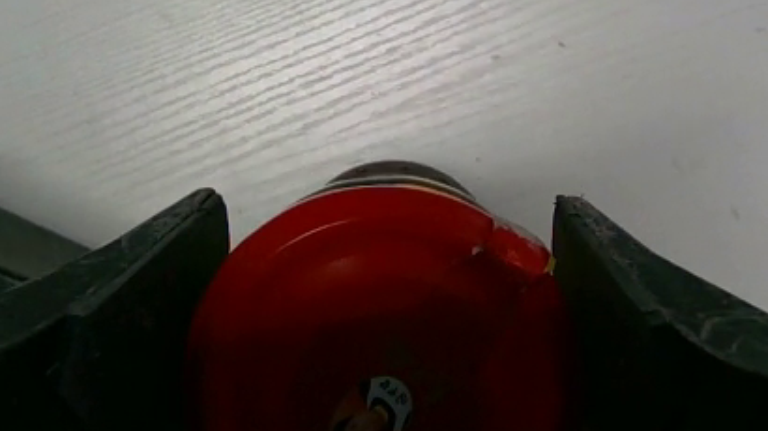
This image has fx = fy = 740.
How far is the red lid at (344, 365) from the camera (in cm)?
11.4
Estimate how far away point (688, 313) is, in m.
0.085
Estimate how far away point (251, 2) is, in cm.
26.8
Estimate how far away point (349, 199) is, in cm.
11.5
